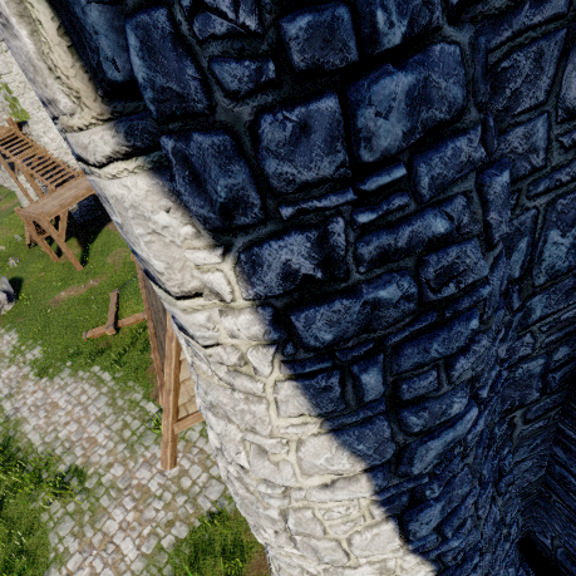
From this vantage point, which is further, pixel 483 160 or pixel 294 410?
pixel 294 410

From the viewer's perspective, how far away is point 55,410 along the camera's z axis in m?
12.4

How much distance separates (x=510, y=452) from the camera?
4.69 meters

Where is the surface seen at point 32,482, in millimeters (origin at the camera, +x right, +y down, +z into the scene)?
(-7070, 5369, 10162)

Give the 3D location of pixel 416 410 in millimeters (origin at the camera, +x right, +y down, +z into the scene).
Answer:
(891, 874, 2836)

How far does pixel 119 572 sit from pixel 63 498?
2672mm

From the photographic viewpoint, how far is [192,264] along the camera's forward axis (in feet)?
7.04

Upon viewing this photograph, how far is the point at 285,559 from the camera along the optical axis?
3.94m

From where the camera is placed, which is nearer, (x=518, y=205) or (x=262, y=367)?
(x=262, y=367)

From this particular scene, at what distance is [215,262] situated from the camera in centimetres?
209

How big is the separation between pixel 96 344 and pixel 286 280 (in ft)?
48.6

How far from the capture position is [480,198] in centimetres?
243

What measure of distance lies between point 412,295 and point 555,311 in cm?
204

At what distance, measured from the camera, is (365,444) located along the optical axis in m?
2.83

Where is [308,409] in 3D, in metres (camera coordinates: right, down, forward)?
(0.13, 0.80, 2.59)

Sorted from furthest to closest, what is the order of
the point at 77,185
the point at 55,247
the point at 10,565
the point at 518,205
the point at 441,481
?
the point at 55,247 > the point at 77,185 > the point at 10,565 > the point at 441,481 > the point at 518,205

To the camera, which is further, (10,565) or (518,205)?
(10,565)

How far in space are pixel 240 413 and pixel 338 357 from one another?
0.88 metres

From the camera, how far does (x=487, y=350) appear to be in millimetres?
3106

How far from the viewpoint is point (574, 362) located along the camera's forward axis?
13.9 ft

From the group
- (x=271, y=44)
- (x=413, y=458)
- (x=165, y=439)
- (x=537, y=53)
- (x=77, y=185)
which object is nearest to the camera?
(x=271, y=44)

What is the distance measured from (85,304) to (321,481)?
1722 cm

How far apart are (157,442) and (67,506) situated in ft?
8.78
